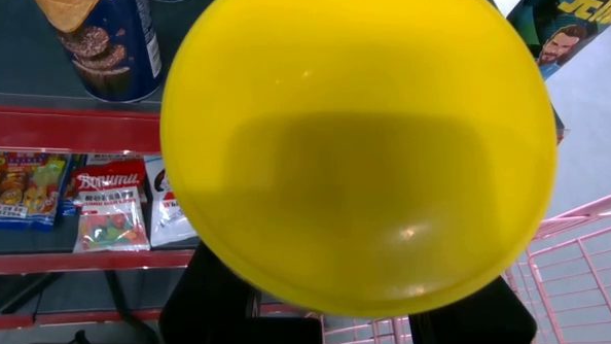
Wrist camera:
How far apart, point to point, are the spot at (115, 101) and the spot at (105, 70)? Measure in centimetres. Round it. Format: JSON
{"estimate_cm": 3}
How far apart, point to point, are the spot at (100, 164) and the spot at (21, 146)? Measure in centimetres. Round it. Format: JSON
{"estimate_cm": 41}
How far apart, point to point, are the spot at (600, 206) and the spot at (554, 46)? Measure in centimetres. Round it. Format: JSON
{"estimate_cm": 42}
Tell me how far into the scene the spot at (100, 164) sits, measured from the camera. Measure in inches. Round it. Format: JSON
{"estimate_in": 26}
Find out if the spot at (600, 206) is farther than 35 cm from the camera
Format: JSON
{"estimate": true}
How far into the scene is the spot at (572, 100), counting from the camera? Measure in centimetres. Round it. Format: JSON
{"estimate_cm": 210}
